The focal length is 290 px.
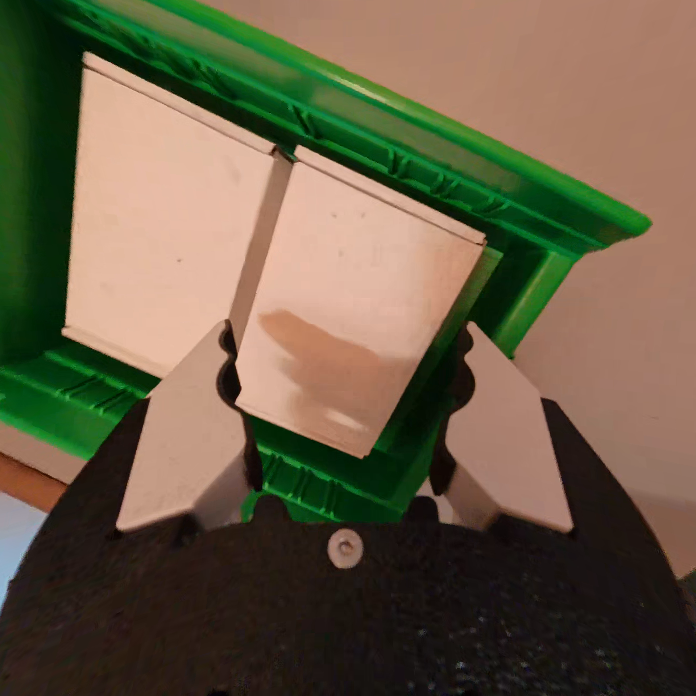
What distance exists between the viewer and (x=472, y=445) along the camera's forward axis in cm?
7.3

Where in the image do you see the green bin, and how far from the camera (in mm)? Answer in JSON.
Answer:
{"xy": [414, 124], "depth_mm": 101}

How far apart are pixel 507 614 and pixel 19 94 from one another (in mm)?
273

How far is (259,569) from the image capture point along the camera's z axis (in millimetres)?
47

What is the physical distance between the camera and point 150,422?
7.8 centimetres

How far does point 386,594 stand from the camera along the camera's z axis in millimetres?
45

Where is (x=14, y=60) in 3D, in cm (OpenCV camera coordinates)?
(-16.0, -13.8, 14.0)

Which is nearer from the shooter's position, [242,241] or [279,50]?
[279,50]

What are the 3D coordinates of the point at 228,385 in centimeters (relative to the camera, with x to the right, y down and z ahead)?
(-4.0, 1.2, 9.6)

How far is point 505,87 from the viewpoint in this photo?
170 mm

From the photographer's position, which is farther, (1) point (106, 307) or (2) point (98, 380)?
(2) point (98, 380)

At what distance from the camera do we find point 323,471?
0.697 ft

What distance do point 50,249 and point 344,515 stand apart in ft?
0.847

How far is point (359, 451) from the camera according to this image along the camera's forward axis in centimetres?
19.7

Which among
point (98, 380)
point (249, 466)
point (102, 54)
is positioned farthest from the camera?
point (98, 380)

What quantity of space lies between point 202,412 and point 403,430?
18.5 centimetres

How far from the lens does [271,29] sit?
177 mm

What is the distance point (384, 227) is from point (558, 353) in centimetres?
16.3
